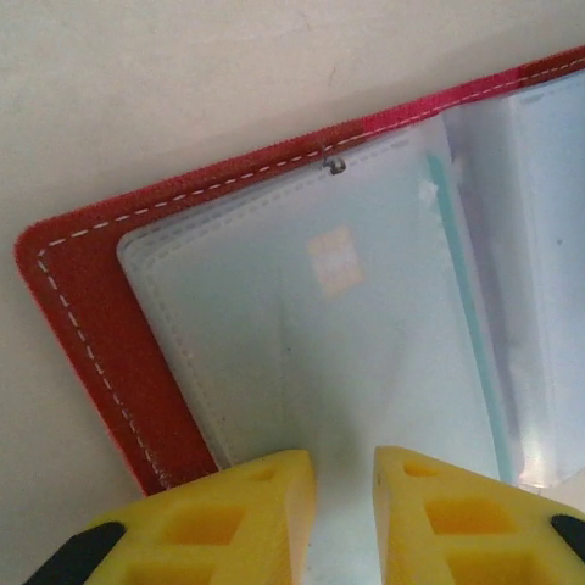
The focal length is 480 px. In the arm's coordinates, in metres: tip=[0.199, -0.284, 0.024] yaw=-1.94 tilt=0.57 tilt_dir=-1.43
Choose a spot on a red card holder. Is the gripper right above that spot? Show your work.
Red card holder: pixel (66, 255)
Spot straight below the gripper: (336, 470)
Gap right in the picture ≈ -0.042 m
Gap up in the picture ≈ 0.045 m
Picture right, in the arm's axes = (cos(yaw), sin(yaw)) = (cos(-1.94), sin(-1.94)) = (-0.361, -0.933)
Picture up, in the arm's axes = (-sin(yaw), cos(yaw)) = (0.933, -0.361)
Move = gap right × picture right + gap up × picture up = -0.042 × (-0.361, -0.933) + 0.045 × (0.933, -0.361) = (0.057, 0.023) m
Target = tip + move = (0.199, -0.284) + (0.057, 0.023) = (0.256, -0.261) m
Distance to move = √(0.057² + 0.023²) = 0.061 m
Lined up (within 0.02 m)? 0.061 ≥ 0.02, so no
